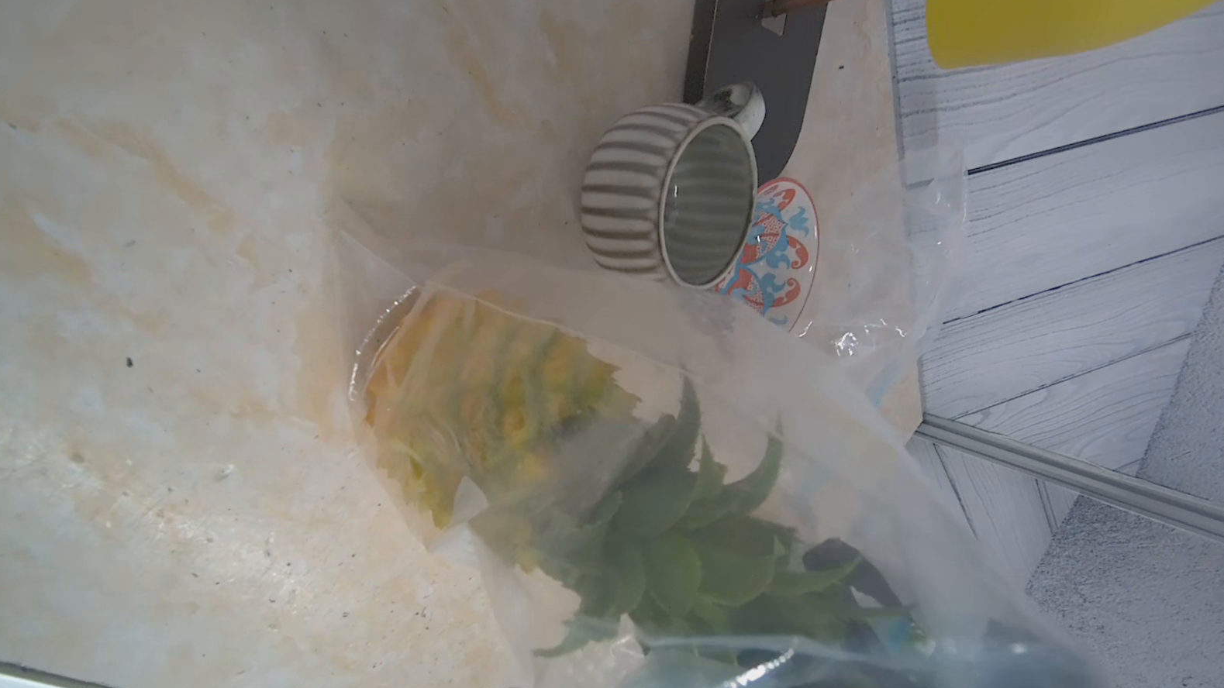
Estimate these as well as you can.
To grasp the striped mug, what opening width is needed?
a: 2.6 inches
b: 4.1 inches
b
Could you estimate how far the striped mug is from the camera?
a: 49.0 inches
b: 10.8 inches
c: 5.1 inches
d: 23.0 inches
b
